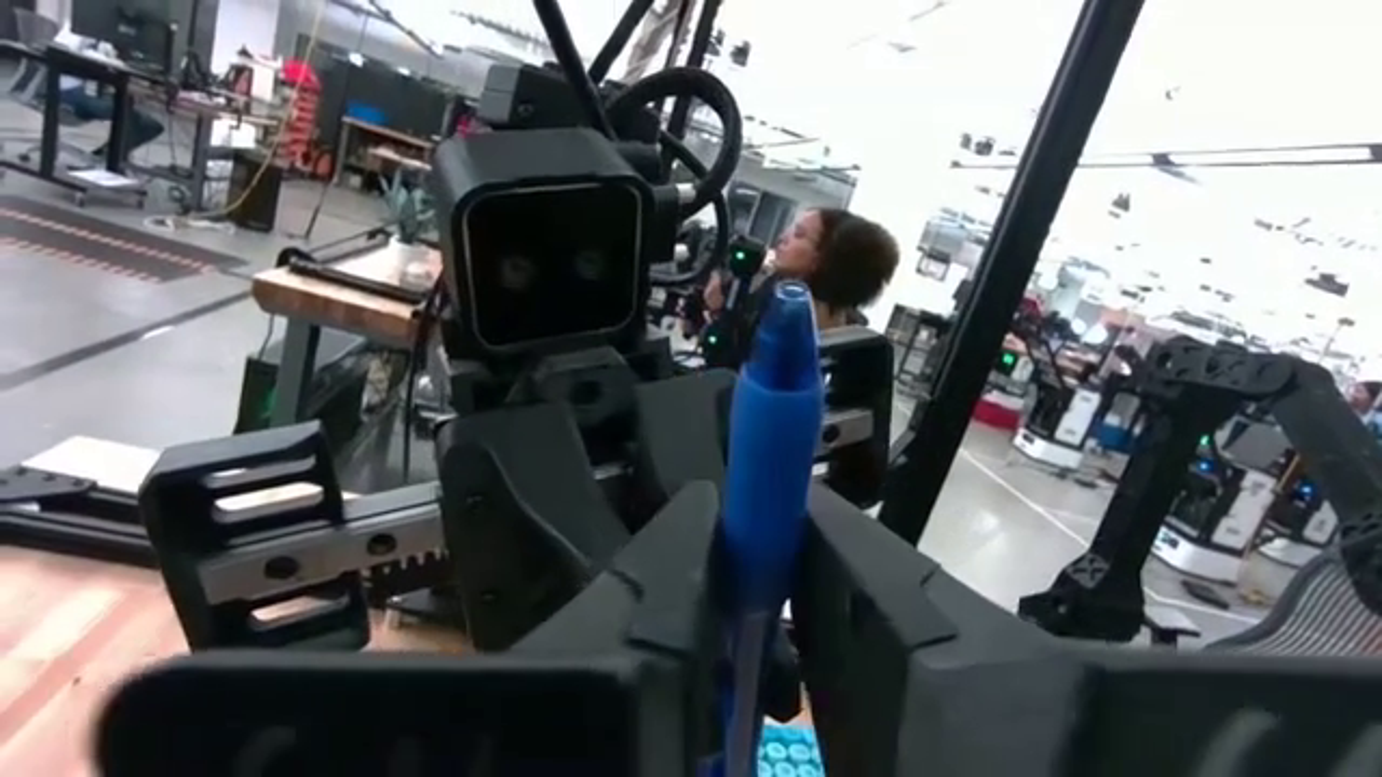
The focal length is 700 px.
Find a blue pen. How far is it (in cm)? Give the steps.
Position in the image: (780, 391)
Opposite edges: (722, 522), (803, 535)
Apparent size = √((803 - 722)² + (535 - 522)²) = 82 px
True size ≈ 1.0 cm
Distance from the camera = focal length · true size / apparent size = 700 · 1.0 / 82 = 8.5 cm
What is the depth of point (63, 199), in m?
4.506
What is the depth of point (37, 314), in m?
2.906
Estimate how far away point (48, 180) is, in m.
4.487
